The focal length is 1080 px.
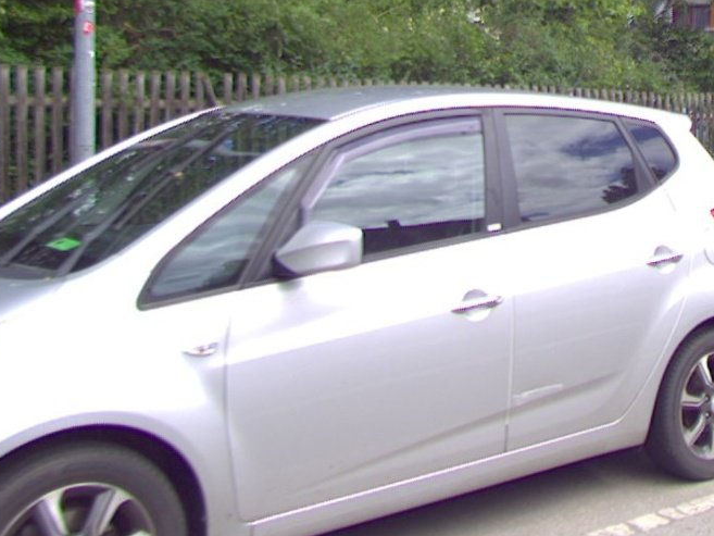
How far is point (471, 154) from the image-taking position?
4.02m

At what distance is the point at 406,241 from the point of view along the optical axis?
162 inches

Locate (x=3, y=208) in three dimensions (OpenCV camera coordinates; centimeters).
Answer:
(-131, -24, 445)

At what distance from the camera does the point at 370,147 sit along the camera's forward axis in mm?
4431

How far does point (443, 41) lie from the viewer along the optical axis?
9282 millimetres

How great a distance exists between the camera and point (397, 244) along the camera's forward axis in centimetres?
415

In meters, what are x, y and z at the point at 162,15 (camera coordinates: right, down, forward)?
(-1.47, -1.88, 8.55)

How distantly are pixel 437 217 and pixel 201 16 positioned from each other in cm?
481

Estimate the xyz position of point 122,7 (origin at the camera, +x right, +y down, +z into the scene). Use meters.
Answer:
(-1.78, -1.95, 8.63)

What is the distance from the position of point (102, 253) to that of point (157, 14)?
541 cm

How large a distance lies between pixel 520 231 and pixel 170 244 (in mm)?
1278

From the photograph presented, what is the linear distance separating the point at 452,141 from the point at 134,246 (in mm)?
1318

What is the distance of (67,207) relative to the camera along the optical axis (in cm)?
377

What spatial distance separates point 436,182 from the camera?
4286 millimetres

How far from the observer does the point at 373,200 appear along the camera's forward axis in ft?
15.5

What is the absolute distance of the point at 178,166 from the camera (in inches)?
146

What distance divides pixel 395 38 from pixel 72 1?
320cm
